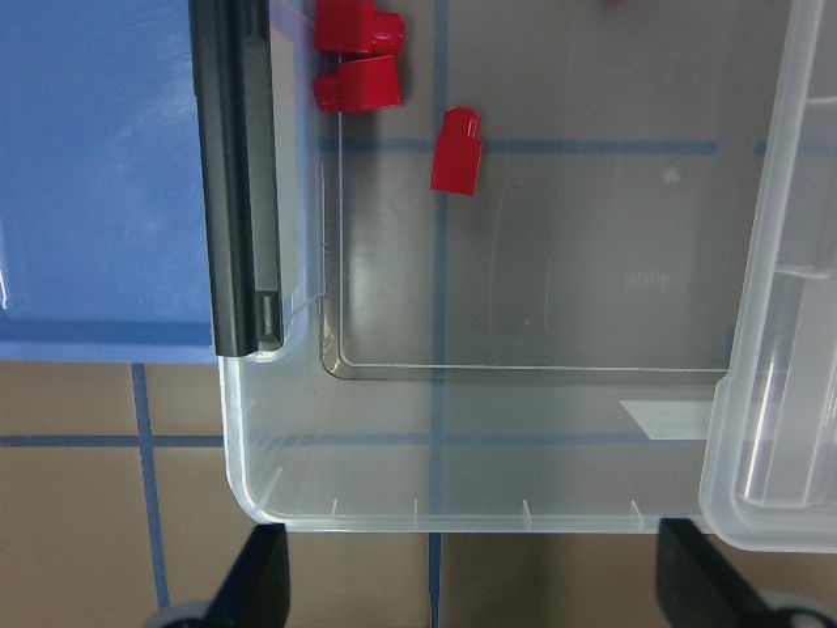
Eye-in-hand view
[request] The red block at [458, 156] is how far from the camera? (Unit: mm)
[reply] The red block at [458, 156] is at a depth of 412 mm.
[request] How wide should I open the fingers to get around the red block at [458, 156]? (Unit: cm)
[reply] The estimated width of the red block at [458, 156] is 3.1 cm.
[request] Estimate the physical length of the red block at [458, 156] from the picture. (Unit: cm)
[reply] In real life, the red block at [458, 156] is about 5.8 cm long.
